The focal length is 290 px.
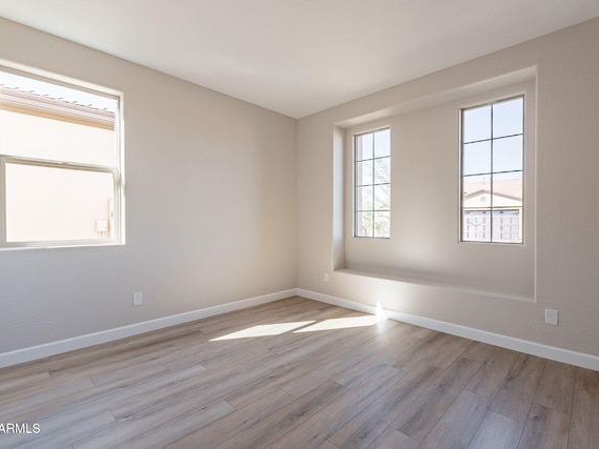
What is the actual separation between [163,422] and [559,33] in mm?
4188

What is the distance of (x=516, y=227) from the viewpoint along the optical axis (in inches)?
118

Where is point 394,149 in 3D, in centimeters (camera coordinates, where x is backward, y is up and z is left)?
(-391, 99, -126)

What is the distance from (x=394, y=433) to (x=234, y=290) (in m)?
2.74

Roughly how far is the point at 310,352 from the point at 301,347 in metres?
0.14

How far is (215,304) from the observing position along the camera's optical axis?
377 cm

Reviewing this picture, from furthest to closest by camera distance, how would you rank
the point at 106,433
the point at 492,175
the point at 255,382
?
the point at 492,175
the point at 255,382
the point at 106,433

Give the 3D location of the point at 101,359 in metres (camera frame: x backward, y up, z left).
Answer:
(-2.55, -1.16, 1.71)

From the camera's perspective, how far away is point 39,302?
2.56 meters

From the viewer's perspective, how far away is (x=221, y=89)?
372 cm

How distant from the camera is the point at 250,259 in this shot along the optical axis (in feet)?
13.7

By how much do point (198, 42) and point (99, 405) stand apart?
9.82 feet

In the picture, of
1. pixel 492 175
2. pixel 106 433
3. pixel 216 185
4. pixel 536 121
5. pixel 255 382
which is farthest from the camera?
pixel 216 185

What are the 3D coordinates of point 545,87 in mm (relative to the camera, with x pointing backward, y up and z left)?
(-2564, 1198, -2157)

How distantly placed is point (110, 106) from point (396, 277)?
151 inches

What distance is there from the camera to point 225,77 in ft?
11.1

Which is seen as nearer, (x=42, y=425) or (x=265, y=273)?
(x=42, y=425)

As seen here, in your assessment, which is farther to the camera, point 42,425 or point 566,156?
point 566,156

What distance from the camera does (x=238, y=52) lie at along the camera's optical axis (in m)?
2.88

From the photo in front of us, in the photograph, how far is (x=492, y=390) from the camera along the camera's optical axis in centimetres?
206

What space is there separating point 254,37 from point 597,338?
3.80m

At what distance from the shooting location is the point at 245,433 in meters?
1.65
